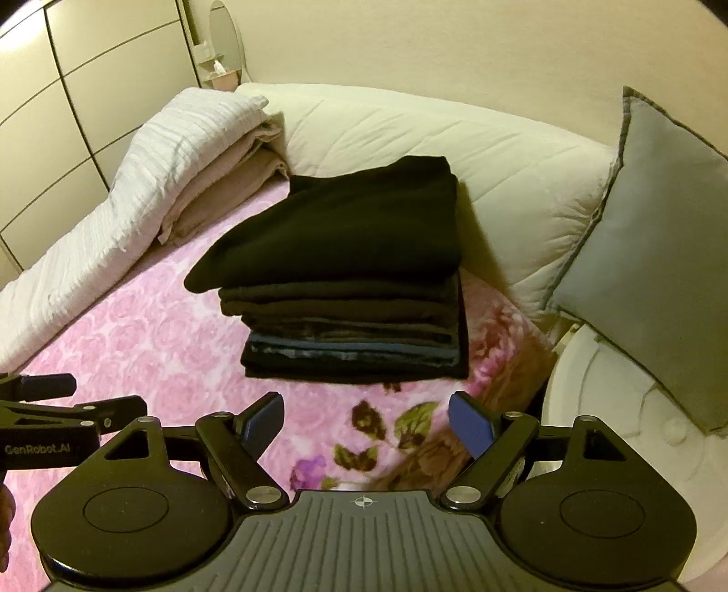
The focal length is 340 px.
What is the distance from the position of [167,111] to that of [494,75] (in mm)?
1071

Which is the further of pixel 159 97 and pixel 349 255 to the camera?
pixel 159 97

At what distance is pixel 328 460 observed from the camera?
41.9 centimetres

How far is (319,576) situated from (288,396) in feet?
1.569

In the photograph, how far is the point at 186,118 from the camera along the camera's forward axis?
0.795 m

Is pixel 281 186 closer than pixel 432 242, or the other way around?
pixel 432 242

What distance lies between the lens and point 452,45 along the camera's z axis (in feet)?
1.719

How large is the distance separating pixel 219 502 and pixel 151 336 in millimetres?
742

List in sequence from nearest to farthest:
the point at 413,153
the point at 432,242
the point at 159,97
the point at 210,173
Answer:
the point at 432,242, the point at 413,153, the point at 210,173, the point at 159,97

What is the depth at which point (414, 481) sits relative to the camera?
1.449 ft

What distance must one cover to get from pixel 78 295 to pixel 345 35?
105.0 cm

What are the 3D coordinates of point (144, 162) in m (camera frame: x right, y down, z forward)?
(-0.680, -0.477, 0.792)

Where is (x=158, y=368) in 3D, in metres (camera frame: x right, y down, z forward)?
(-0.418, 0.100, 0.581)

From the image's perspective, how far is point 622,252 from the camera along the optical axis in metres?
0.383

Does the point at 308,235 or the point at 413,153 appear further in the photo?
the point at 413,153

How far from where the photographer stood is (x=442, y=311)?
16.44 inches

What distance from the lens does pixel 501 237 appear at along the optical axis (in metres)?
0.513

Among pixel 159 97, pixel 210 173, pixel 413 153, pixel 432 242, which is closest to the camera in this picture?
pixel 432 242

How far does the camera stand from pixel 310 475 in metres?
0.409

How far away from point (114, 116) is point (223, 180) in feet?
4.473

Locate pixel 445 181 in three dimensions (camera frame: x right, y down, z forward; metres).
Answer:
(0.120, -0.209, 0.477)

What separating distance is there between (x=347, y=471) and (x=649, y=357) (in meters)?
0.475

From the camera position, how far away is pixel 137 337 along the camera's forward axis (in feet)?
2.126
